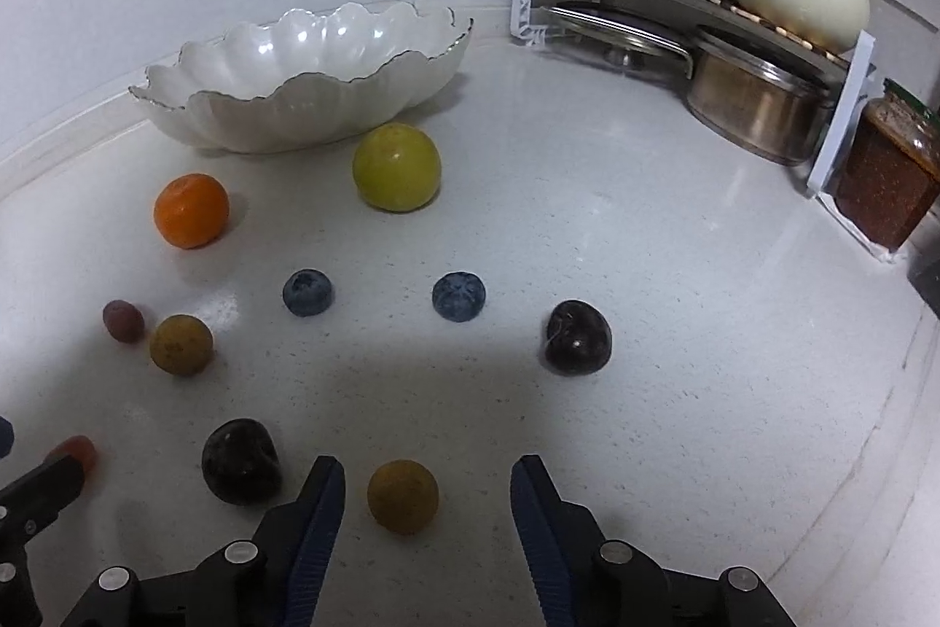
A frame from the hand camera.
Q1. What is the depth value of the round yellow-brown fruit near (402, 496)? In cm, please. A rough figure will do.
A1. 13

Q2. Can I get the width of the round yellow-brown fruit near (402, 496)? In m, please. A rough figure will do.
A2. 0.02

